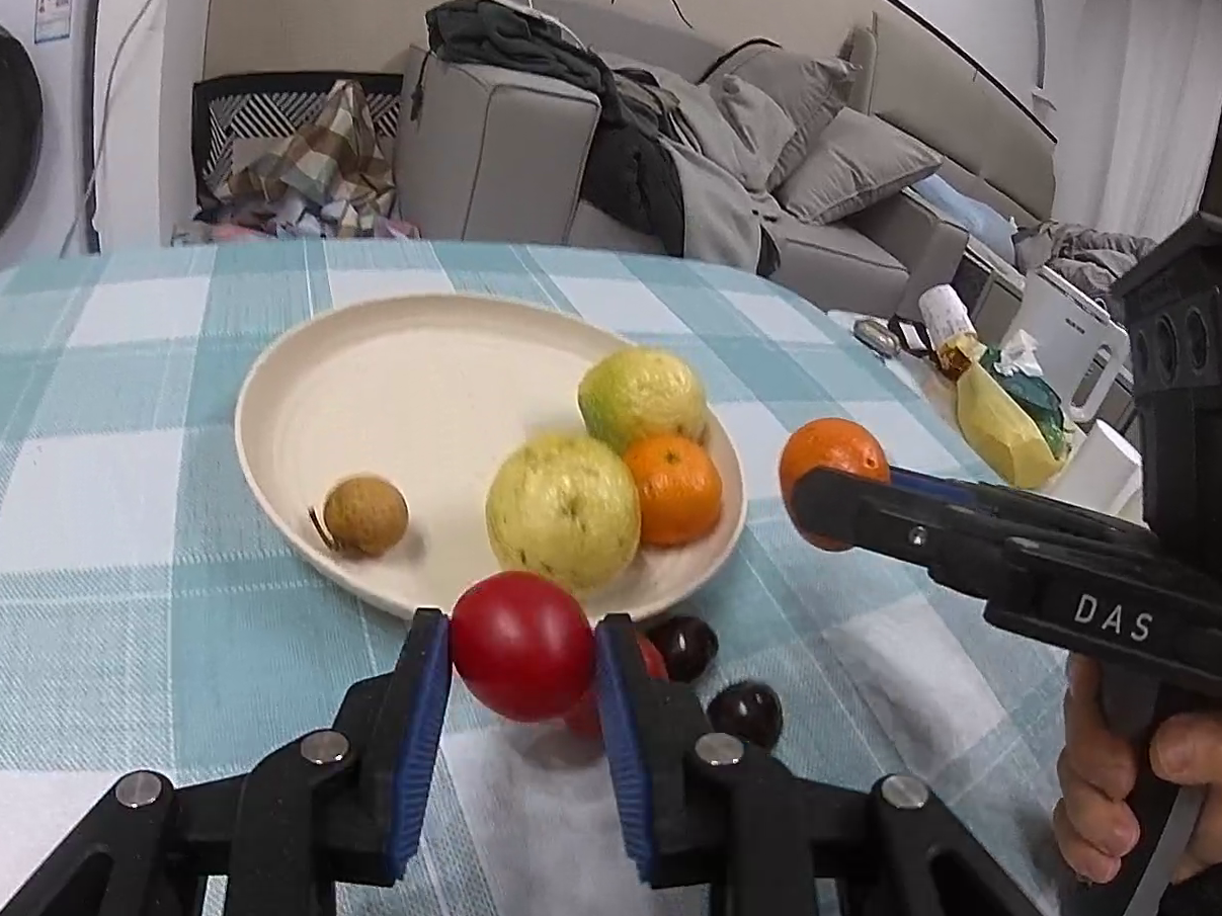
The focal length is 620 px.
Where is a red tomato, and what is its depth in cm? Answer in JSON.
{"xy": [518, 636], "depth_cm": 11.4}
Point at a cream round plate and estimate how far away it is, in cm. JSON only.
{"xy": [423, 393], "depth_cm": 27.1}
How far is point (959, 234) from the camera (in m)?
1.27
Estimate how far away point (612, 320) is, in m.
0.38
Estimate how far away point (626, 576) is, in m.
0.21
